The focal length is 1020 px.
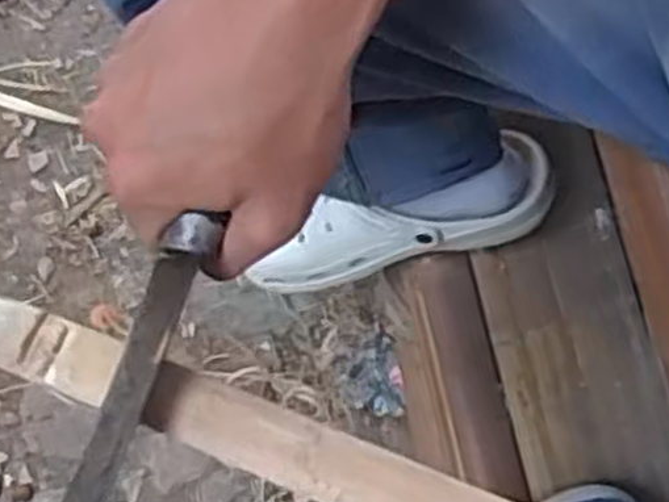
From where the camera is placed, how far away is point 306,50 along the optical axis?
0.314 meters

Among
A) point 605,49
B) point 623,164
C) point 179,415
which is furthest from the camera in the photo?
point 623,164

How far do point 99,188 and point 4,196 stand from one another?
10.4cm

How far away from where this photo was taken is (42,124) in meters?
1.104

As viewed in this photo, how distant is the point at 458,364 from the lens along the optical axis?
821 millimetres

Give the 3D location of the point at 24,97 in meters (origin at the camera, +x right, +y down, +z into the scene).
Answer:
(-0.344, -0.170, 1.110)

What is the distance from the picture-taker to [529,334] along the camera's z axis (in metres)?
0.828

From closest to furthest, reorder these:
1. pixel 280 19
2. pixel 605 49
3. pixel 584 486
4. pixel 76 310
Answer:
pixel 280 19, pixel 605 49, pixel 584 486, pixel 76 310

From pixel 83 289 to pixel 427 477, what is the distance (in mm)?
790

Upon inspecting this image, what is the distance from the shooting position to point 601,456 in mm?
794

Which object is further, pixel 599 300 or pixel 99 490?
pixel 599 300

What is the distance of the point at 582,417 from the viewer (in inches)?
31.75

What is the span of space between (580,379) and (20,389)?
568 millimetres

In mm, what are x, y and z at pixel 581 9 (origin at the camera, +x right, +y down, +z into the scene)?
(92, -90, 385)

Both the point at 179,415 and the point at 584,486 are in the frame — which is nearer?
the point at 179,415

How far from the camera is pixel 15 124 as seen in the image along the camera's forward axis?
1.102 metres

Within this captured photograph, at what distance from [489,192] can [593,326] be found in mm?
159

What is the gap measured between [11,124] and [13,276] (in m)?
0.173

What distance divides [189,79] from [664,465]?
597mm

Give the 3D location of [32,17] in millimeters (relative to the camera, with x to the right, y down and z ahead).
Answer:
(-339, -261, 1124)

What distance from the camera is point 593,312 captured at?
0.831 m

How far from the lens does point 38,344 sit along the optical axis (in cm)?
35.0

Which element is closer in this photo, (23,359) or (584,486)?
(23,359)
